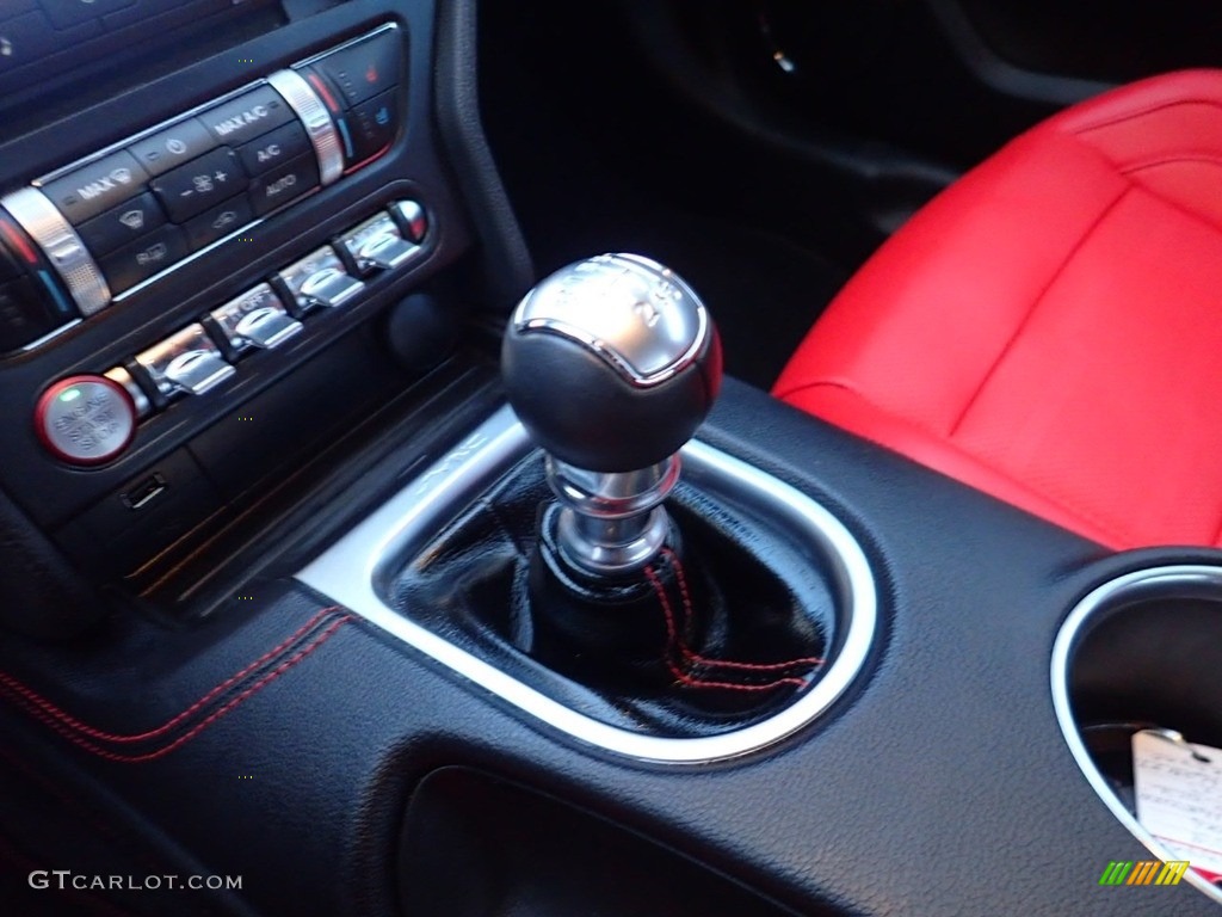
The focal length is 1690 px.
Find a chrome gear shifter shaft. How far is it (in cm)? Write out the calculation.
Location: (612, 399)
Edges: (610, 574), (612, 254)
Span in pixels = √((612 − 610)² + (574 − 254)²) = 320 px
Real span ≈ 8.0 cm
Depth = focal length × real span ÷ span in pixels = 1690 × 8.0 ÷ 320 = 42.2 cm
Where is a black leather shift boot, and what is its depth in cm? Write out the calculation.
Location: (640, 622)
Edges: (405, 574), (826, 645)
Span in pixels = √((826 − 405)² + (645 − 574)²) = 427 px
Real span ≈ 12.4 cm
Depth = focal length × real span ÷ span in pixels = 1690 × 12.4 ÷ 427 = 49.1 cm
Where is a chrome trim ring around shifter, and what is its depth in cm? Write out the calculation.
Location: (477, 471)
Edges: (321, 554), (874, 638)
Span in pixels = √((874 − 321)² + (638 − 554)²) = 559 px
Real span ≈ 16.1 cm
Depth = focal length × real span ÷ span in pixels = 1690 × 16.1 ÷ 559 = 48.7 cm
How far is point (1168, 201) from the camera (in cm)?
67.8
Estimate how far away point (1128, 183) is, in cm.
68.6
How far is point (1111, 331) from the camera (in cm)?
62.1
